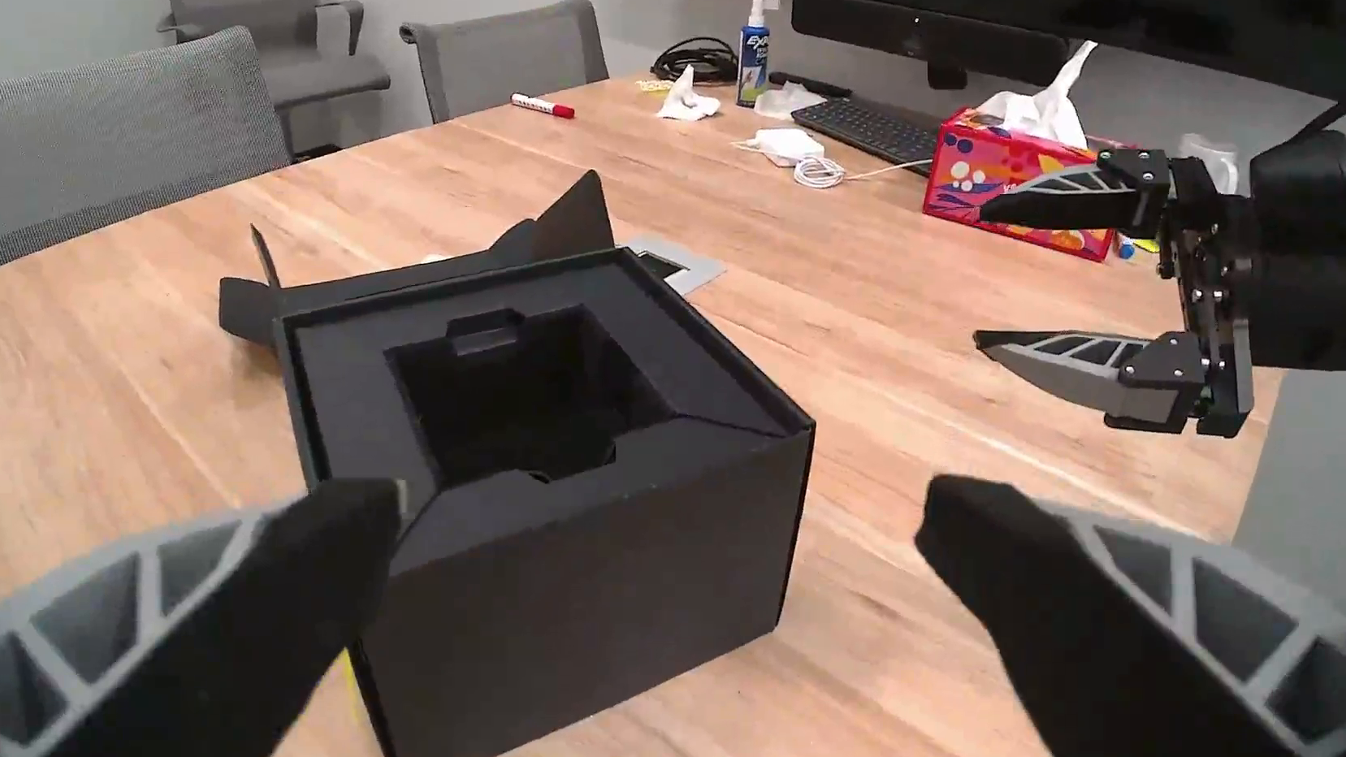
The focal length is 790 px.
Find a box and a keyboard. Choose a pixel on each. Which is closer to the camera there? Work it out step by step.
Box: pixel (606, 472), depth ≈ 35.2 cm
Keyboard: pixel (909, 142), depth ≈ 121.4 cm
Compare the depths: 35.2 < 121.4
Closer to the camera: box
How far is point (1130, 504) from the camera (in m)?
0.550
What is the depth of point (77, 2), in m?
2.102
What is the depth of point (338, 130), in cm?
288.2
